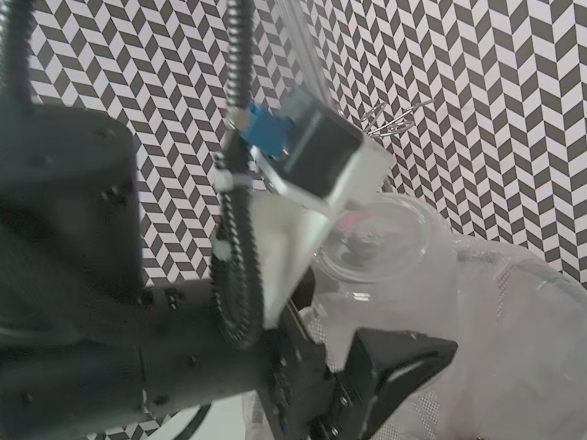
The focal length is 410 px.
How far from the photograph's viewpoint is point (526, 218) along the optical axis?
23.01 inches

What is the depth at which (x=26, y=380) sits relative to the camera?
15.1cm

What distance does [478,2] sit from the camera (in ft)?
1.639

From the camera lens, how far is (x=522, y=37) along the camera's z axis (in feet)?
1.562

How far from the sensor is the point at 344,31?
2.382 ft

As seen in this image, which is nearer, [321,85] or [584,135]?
[584,135]

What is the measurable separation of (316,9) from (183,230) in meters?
0.454

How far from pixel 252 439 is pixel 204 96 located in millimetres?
628

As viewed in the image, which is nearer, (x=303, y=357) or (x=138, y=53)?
(x=303, y=357)

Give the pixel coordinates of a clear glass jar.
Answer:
(373, 243)

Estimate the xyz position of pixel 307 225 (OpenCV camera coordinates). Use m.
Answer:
(0.007, 0.003, 0.180)

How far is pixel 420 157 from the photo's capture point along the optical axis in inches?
28.14

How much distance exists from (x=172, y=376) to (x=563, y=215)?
54.7 centimetres

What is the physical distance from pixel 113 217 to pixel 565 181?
21.58 inches

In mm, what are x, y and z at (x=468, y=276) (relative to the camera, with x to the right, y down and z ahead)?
(136, 41, 313)

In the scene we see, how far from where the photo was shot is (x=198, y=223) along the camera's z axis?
2.636ft

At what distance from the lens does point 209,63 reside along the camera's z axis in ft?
2.483

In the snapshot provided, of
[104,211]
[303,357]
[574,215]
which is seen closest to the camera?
[104,211]
